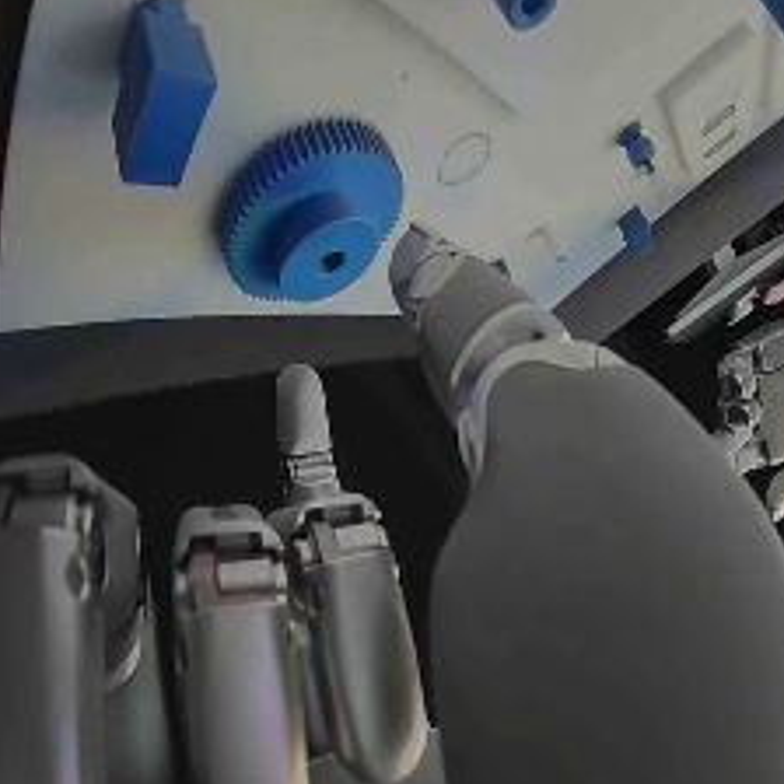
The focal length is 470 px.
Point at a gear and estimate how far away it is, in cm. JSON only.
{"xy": [306, 208], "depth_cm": 12.4}
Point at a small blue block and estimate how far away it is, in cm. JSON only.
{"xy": [162, 85], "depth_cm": 6.1}
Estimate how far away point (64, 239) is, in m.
0.10
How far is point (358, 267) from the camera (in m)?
0.15
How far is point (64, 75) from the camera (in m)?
0.07
